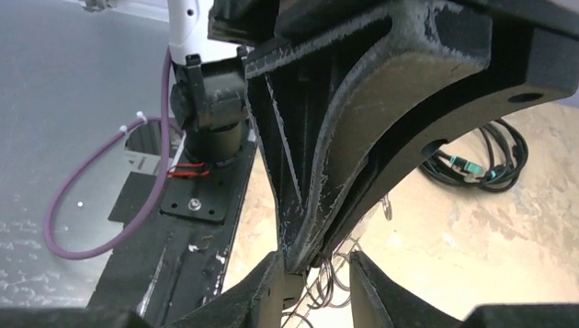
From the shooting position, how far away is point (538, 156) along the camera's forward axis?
1.892 ft

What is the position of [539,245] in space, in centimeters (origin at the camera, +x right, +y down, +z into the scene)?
(31.5, 10.3, 47.1)

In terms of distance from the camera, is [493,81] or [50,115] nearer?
[493,81]

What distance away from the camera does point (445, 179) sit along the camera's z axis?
50.8 cm

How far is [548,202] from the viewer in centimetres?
51.9

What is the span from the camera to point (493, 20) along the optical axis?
3.13 inches

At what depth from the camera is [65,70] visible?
56.4 cm

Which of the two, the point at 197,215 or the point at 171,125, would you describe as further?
the point at 171,125

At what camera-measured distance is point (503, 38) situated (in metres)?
0.085

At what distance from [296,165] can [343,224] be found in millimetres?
28

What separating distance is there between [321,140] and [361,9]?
0.038 meters

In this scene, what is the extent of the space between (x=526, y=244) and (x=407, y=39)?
0.498 m

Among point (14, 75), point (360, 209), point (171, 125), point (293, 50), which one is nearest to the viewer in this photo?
point (293, 50)

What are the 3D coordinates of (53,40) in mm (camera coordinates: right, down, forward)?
(-336, -176, 602)

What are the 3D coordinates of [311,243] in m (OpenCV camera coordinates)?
(0.008, 0.030, 0.147)

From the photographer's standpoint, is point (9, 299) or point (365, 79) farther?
point (9, 299)

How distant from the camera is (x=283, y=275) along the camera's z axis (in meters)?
0.134

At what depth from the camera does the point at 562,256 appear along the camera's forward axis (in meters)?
0.464

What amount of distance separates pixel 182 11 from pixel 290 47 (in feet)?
0.907

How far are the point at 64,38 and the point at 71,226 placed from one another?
1.078 feet

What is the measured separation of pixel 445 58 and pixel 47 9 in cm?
73.3

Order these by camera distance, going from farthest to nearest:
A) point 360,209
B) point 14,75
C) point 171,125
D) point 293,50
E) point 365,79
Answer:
point 14,75, point 171,125, point 360,209, point 293,50, point 365,79

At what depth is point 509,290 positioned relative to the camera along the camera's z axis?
0.426 m
